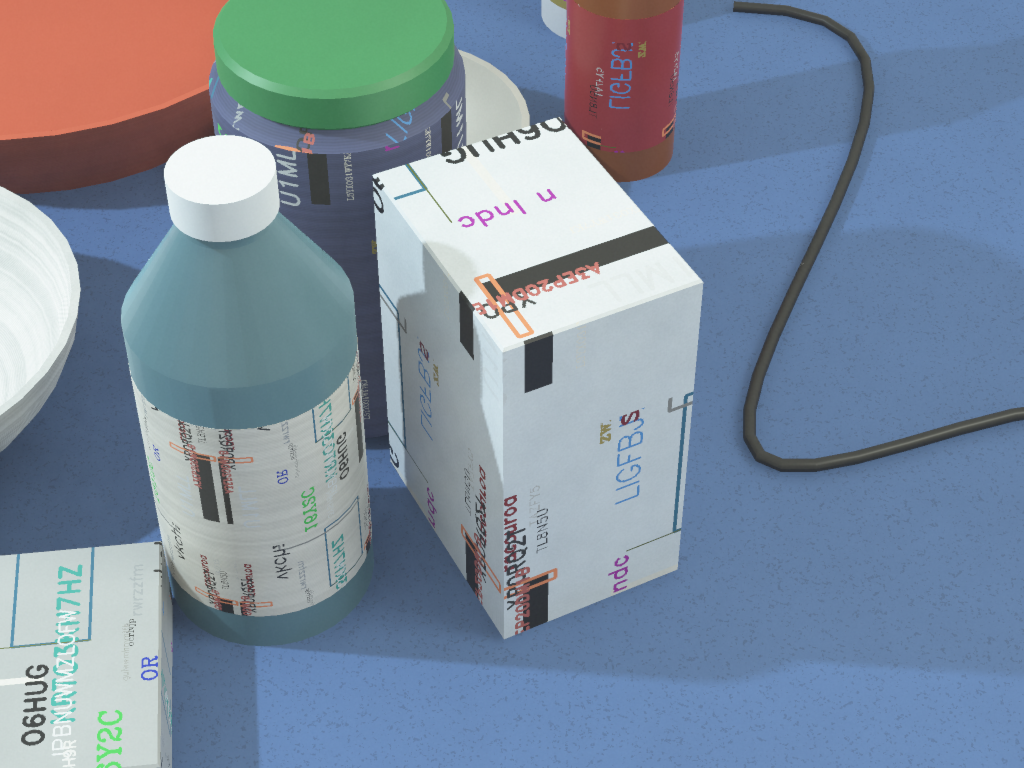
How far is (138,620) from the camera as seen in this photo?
0.595 metres

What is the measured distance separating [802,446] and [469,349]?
0.560ft

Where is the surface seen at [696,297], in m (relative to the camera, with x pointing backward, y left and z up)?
(-0.560, -0.052, 0.025)

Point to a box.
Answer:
[536, 370]

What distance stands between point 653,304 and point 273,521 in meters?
0.130

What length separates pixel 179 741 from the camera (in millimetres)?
597

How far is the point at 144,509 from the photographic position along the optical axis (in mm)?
665

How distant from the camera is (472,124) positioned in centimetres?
79.5

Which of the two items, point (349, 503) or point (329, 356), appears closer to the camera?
point (329, 356)

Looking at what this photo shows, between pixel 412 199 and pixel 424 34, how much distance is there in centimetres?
5.7

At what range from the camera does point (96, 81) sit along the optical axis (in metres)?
0.832

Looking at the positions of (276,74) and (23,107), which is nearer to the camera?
(276,74)

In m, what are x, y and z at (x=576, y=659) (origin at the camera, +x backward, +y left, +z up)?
(-0.620, -0.020, -0.087)

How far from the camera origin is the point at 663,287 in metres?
0.554

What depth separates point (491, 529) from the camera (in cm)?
59.8

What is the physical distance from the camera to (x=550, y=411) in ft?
1.844

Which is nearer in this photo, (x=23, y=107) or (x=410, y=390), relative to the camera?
(x=410, y=390)
